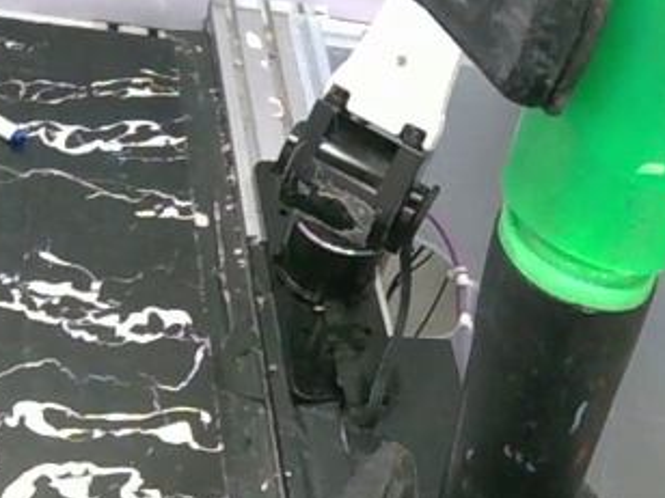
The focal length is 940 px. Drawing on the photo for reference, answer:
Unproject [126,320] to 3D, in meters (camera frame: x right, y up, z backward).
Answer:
(-0.121, -0.044, -0.588)

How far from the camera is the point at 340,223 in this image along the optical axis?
534 millimetres

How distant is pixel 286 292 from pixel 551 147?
0.54 m

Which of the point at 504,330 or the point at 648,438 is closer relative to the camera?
the point at 504,330

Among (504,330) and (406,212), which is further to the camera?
(406,212)

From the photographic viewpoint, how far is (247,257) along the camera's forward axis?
64.3cm

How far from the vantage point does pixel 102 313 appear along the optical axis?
0.59m

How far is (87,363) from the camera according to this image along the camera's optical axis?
56.1 centimetres

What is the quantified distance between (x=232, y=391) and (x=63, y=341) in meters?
0.10

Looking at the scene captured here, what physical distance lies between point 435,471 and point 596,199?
0.51 metres

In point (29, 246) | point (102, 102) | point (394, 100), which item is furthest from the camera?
point (102, 102)

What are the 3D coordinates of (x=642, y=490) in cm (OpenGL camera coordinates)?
(20.8, -16.2, -59.5)

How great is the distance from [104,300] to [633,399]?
36.4cm

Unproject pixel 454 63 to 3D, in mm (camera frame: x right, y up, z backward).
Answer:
(69, 103, -528)

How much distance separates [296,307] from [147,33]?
11.55 inches

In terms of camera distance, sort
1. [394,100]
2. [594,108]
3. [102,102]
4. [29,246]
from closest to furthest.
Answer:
[594,108], [394,100], [29,246], [102,102]

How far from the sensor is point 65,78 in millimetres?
711

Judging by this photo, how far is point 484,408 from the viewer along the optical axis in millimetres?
92

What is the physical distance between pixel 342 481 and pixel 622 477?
196 mm

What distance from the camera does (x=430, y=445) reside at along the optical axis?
57.8 cm

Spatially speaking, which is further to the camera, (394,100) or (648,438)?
(648,438)

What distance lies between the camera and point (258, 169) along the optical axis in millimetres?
691

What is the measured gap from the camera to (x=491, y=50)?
0.277 feet
